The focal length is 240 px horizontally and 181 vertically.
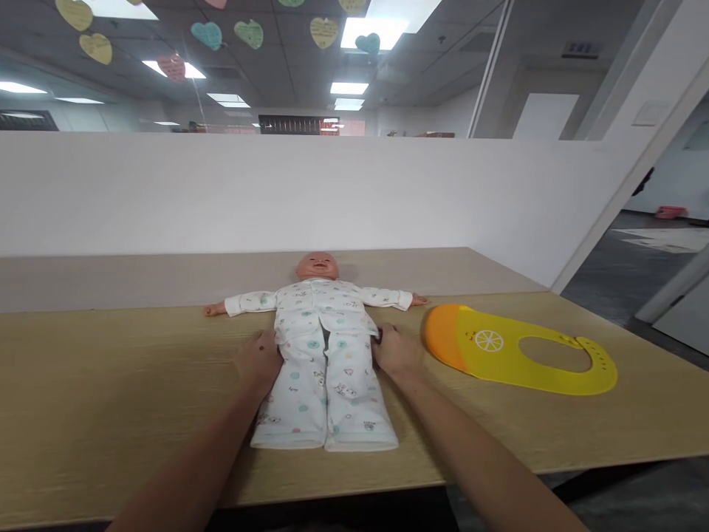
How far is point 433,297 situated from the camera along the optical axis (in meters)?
0.624

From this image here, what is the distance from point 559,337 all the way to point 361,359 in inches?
16.21

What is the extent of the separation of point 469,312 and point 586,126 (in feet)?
3.238

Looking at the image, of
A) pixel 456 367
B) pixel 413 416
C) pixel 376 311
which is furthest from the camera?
pixel 376 311

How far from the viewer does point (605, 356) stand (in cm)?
46.8

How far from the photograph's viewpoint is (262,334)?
0.394m

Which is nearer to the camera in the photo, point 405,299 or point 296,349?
point 296,349

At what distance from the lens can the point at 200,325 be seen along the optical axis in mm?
497

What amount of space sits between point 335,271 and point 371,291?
0.114 m

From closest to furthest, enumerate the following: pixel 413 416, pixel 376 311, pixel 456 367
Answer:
1. pixel 413 416
2. pixel 456 367
3. pixel 376 311

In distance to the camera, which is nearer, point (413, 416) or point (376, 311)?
point (413, 416)

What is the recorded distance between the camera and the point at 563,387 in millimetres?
398

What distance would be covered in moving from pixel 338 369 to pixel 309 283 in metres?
0.254

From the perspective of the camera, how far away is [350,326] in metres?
0.409

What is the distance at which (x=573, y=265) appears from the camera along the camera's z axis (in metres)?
1.169

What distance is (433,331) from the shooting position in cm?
49.3

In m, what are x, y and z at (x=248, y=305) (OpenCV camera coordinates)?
(-0.238, 0.120, 0.529)

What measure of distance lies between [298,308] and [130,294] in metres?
0.552

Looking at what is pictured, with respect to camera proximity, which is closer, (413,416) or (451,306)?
(413,416)

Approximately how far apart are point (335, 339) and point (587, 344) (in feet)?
1.568

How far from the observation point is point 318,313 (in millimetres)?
428

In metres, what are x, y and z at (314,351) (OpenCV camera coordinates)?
(-0.064, 0.183, 0.384)

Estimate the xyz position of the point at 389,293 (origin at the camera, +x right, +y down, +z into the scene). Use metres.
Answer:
(0.079, 0.088, 0.576)
